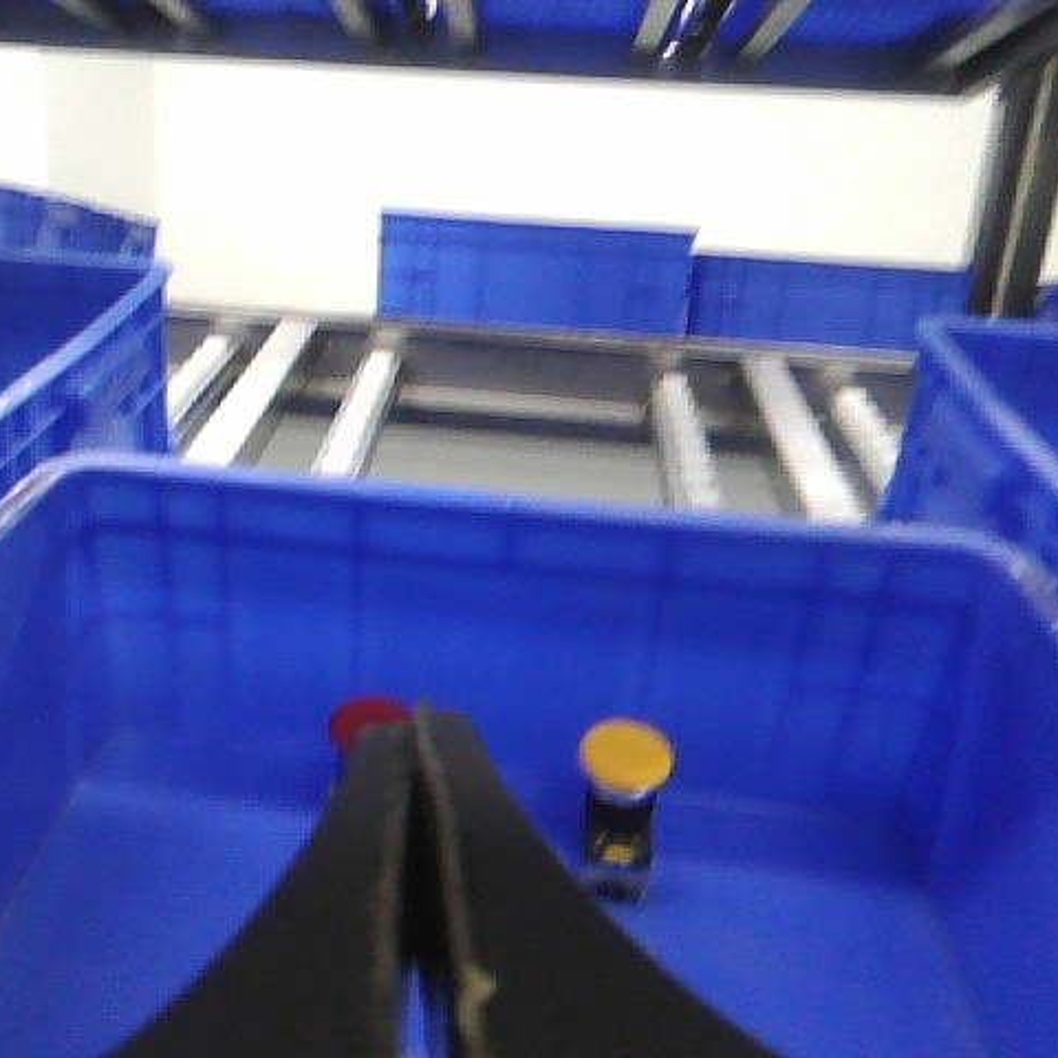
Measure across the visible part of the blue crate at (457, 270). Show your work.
Actual size ≈ 41.8 cm
Edges: (381, 264), (689, 284)
Size in the image = √((689 - 381)² + (284 - 264)²) = 309 px
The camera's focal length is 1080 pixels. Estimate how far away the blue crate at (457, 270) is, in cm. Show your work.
Distance from the camera = focal length × actual size / size in the image = 1080 × 41.8 / 309 = 146.1 cm
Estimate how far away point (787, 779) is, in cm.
52.6
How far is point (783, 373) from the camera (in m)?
1.09
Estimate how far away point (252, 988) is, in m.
0.07
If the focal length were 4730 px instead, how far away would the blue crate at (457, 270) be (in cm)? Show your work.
Distance from the camera = focal length × actual size / size in the image = 4730 × 41.8 / 309 = 639.9 cm
